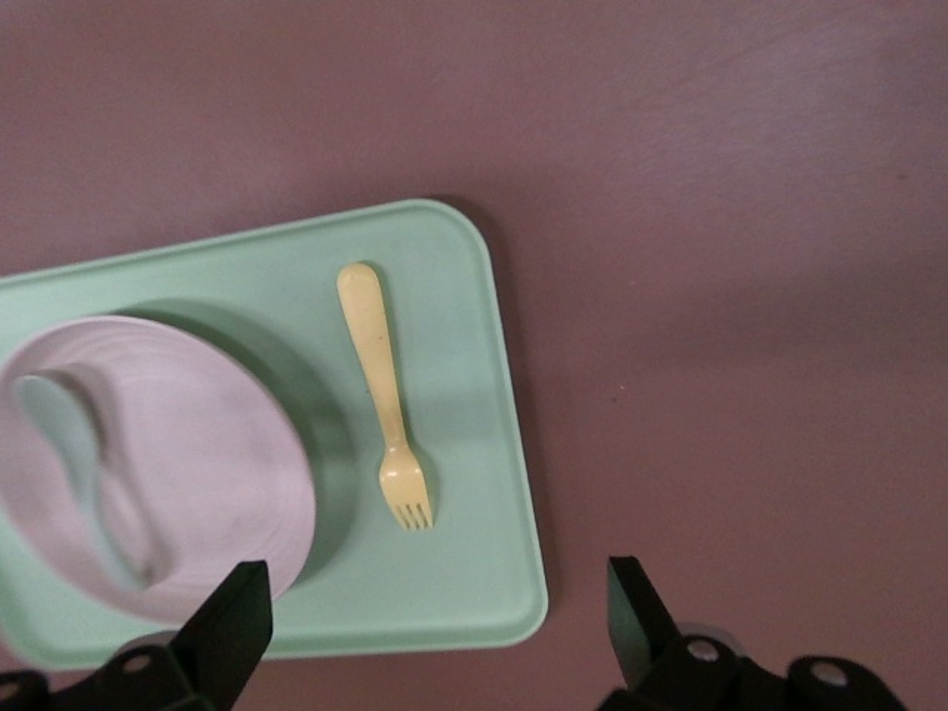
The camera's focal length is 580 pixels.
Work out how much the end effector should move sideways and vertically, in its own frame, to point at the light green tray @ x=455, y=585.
1 millimetre left and 103 millimetres down
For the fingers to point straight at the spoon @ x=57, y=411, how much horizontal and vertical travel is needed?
234 millimetres left and 9 millimetres up
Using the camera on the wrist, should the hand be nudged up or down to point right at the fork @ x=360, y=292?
up
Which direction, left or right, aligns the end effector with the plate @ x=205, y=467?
left
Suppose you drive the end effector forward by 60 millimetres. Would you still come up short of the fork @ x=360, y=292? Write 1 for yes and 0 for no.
1
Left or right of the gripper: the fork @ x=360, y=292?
left
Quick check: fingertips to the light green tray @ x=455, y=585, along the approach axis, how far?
179 millimetres
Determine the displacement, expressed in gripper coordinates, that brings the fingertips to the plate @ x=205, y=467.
153 millimetres left, 28 millimetres down and 182 millimetres forward
